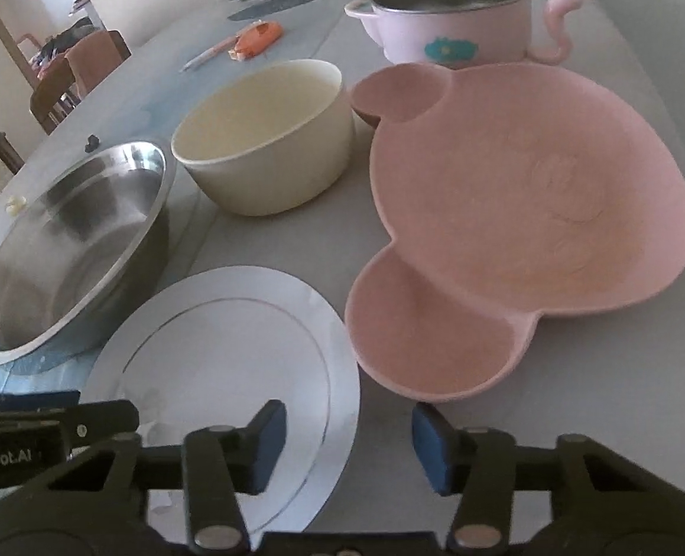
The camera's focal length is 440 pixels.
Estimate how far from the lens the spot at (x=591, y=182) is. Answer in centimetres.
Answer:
21.2 centimetres
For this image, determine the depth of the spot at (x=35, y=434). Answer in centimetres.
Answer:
11.3 centimetres
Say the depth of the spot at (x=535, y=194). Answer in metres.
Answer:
0.222 metres
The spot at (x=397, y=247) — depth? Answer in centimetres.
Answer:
18.5 centimetres
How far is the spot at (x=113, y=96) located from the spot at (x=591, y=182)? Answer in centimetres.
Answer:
64.2 centimetres
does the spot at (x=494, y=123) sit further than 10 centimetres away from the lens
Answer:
Yes
